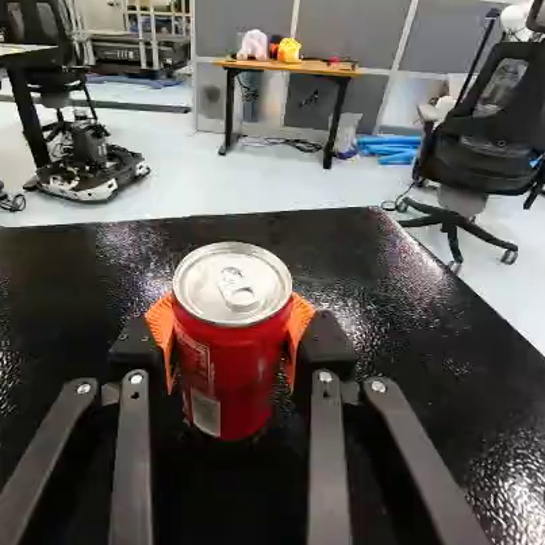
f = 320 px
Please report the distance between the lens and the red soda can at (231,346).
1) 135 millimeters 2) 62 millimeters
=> 1
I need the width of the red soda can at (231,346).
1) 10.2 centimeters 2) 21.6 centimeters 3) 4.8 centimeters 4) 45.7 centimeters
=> 3
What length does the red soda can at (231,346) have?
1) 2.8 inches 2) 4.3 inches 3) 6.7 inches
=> 2
